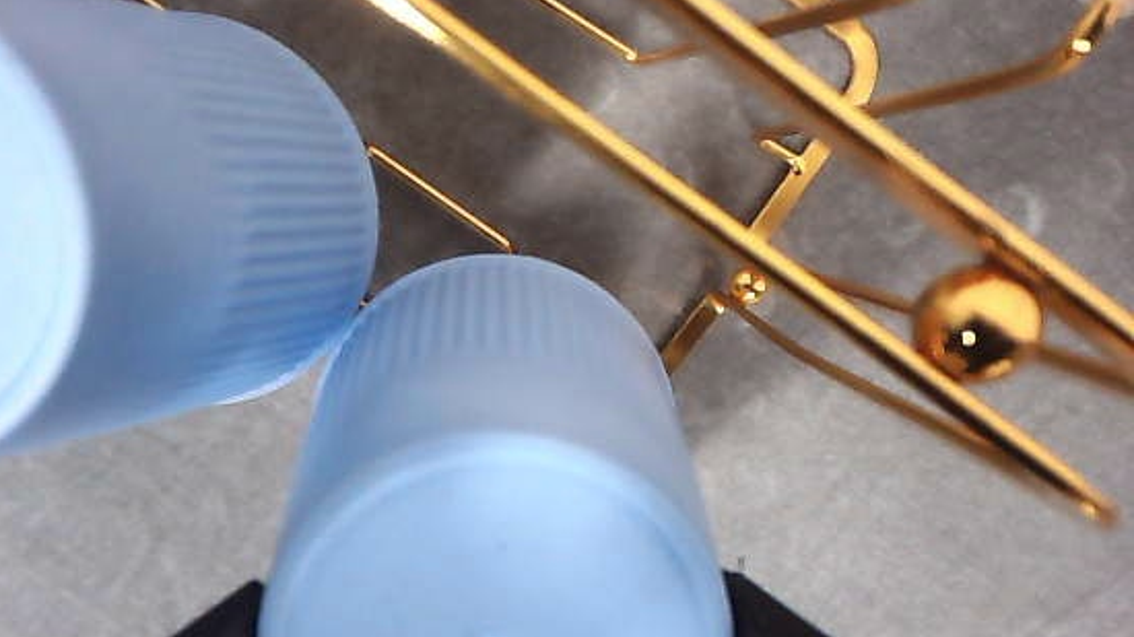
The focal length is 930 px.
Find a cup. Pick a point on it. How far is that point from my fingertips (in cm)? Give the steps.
Where the fingertips would meet: at (498, 609), depth ≈ 12.3 cm
Cup: at (495, 627), depth ≈ 10.7 cm
Forward = object depth - fingertip depth = 10.7 - 12.3 = -1.6 cm
Right of the fingertips ≈ 0.0 cm
Down from the fingertips ≈ -0.2 cm
Distance = √(forward² + right² + down²) = √((-1.6)² + 0.0² + (-0.2)²) = 1.6 cm
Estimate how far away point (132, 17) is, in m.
0.129
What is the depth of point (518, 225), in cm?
24.2
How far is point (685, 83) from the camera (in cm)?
23.3
